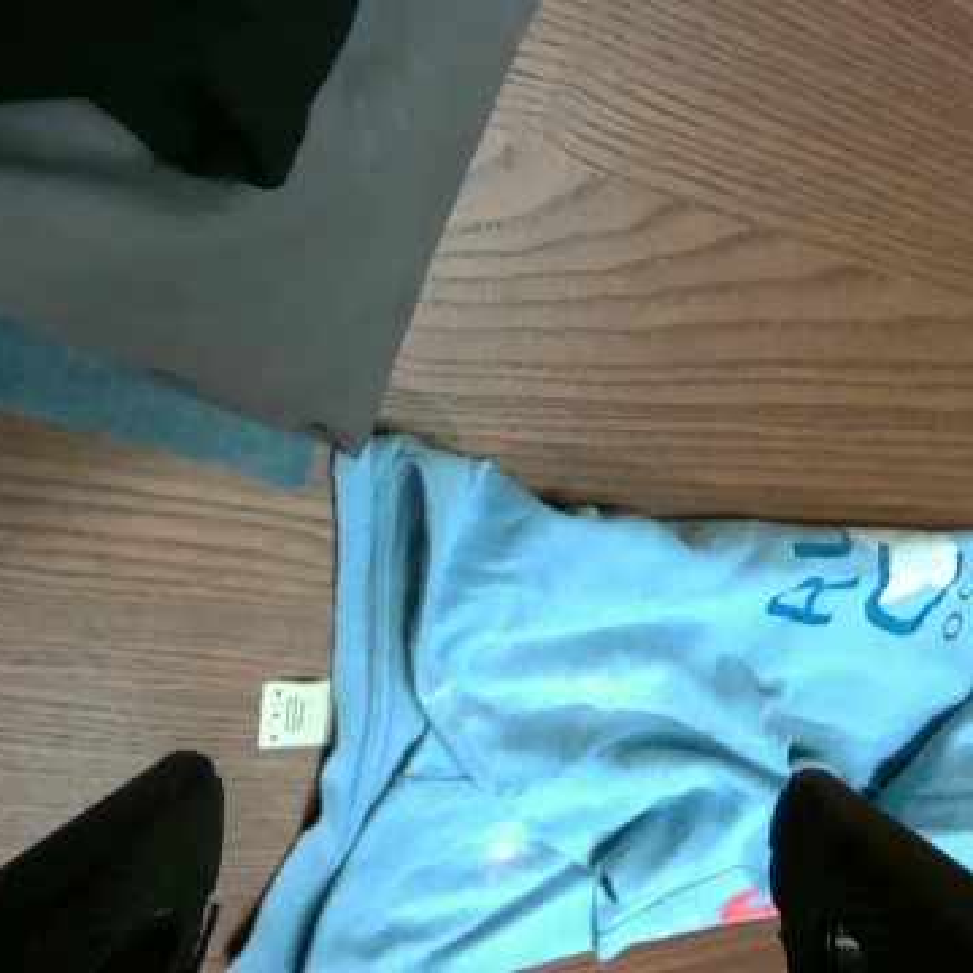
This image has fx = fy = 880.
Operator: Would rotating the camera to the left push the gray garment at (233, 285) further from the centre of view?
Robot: no
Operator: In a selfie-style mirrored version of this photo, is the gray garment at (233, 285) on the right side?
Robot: yes
